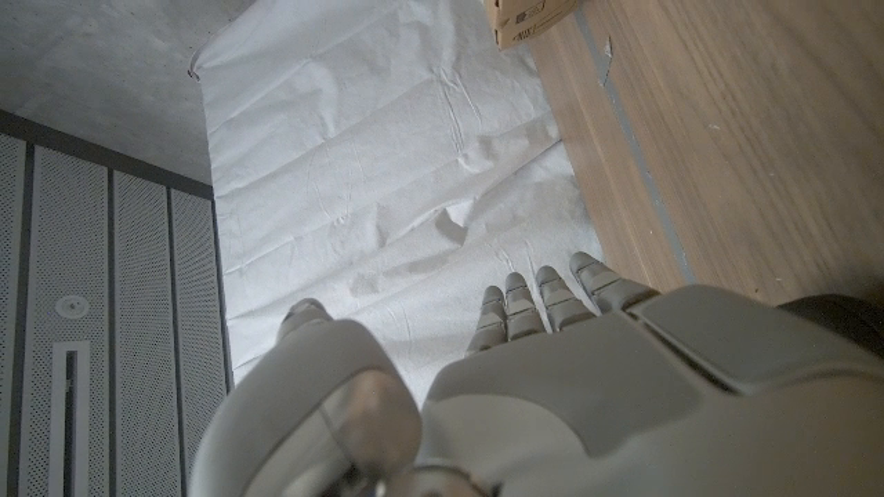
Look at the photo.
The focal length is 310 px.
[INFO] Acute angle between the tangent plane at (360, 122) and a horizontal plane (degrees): 90
